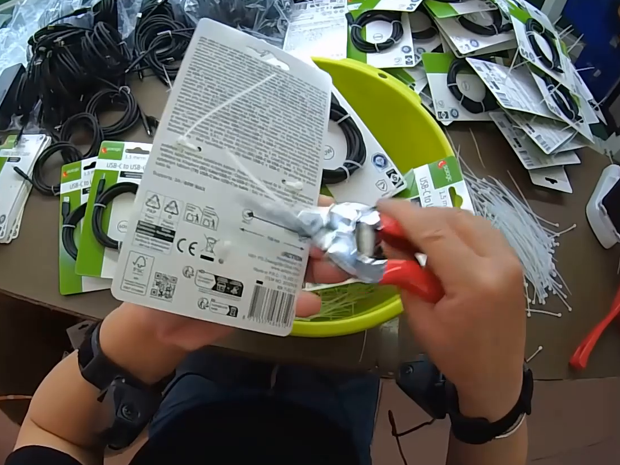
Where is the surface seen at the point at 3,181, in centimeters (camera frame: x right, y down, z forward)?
(-44.1, -8.7, 35.5)

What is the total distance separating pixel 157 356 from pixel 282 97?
0.599 feet

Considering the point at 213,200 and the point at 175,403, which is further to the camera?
the point at 175,403

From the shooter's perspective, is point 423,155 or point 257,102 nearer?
point 257,102

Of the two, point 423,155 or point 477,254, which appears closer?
point 477,254

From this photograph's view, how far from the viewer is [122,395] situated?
6.55 inches

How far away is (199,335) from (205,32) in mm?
190

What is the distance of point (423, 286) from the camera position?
17.2 cm

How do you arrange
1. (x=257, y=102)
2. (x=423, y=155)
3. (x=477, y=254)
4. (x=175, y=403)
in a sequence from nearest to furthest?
1. (x=477, y=254)
2. (x=257, y=102)
3. (x=423, y=155)
4. (x=175, y=403)

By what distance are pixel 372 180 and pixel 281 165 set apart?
12.6 cm

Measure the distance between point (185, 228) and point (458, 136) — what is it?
42.5cm

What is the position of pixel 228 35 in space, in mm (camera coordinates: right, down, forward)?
(-44, -128, 192)

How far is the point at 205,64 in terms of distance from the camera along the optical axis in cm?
18.0

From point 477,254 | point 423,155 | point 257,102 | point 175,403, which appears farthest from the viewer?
point 175,403

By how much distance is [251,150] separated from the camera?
18.8cm

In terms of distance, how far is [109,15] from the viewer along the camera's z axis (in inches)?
16.57

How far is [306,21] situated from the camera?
0.485m

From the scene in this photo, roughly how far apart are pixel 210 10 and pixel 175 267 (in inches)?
18.77

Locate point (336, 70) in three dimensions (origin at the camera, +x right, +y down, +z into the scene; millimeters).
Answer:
(36, -169, 336)

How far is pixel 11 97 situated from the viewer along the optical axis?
1.275ft

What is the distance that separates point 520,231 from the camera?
387 mm

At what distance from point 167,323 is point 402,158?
289mm

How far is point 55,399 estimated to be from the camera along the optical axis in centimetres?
20.1
